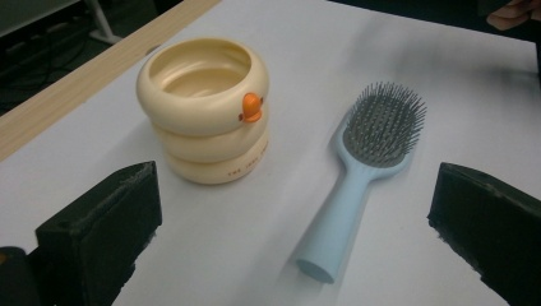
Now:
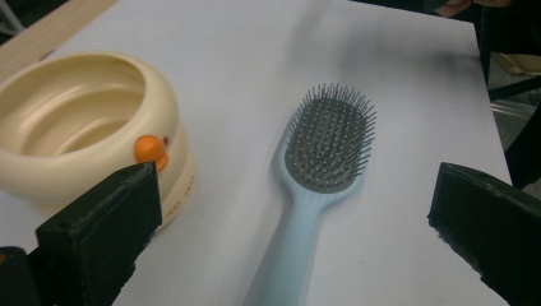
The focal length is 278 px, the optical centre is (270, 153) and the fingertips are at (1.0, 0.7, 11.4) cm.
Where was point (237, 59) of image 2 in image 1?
[305, 58]
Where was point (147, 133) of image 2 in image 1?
[251, 91]
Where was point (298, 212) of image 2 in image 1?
[350, 180]
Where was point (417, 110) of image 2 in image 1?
[467, 113]
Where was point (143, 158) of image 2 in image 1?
[247, 110]
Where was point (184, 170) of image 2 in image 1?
[263, 133]
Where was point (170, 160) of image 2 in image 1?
[262, 116]
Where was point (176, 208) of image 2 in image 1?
[254, 162]
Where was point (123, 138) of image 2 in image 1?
[232, 93]
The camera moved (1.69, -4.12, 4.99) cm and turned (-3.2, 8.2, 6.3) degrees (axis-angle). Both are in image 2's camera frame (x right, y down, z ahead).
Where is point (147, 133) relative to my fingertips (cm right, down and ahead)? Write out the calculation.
In image 1: (251, 91)
Lens distortion: small
Corrected for the turn = (251, 91) rotated by (3.2, -8.2, -6.3) degrees = (202, 78)
Shift in x = 202 - 147 = 55 px
Pixels from centre = 202 - 270 = -68 px
Depth = (focal length * move right - pixels from centre * move ahead) / shift = (278 * 1.69 - (-68) * 4.99) / 55 = (469.82 - (-339.32)) / 55 = 809.14 / 55 = 14.7 cm
Right of the camera = (x - centre x) * depth / focal length = (147 - 270) * 14.7 / 278 = -6.5 cm
Down from the camera = (y - centre y) * depth / focal length = (133 - 153) * 14.7 / 278 = -1.1 cm
Offset = (right, down, depth) - fingertips = (-6.5, -1.1, 14.7) - (1.0, 0.7, 11.4) = (-7.5, -1.8, 3.3) cm
Between the fingers? no
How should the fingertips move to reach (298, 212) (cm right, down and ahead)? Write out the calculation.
In image 1: (350, 180)
Lens distortion: small
Corrected for the turn = (350, 180) rotated by (3.2, -8.2, -6.3) degrees = (310, 157)
Shift in y = 157 - 212 = -55 px
Pixels from centre = 157 - 153 = 4 px
Depth = (focal length * move down - pixels from centre * move ahead) / shift = (278 * (-4.12) - 4 * 4.99) / (-55) = (-1145.36 - 19.96) / (-55) = -1165.32 / (-55) = 21.2 cm
Right of the camera = (x - centre x) * depth / focal length = (298 - 270) * 21.2 / 278 = 2.1 cm
Down from the camera = (y - centre y) * depth / focal length = (212 - 153) * 21.2 / 278 = 4.5 cm
Offset = (right, down, depth) - fingertips = (2.1, 4.5, 21.2) - (1.0, 0.7, 11.4) = (1.1, 3.8, 9.8) cm
Between the fingers? no
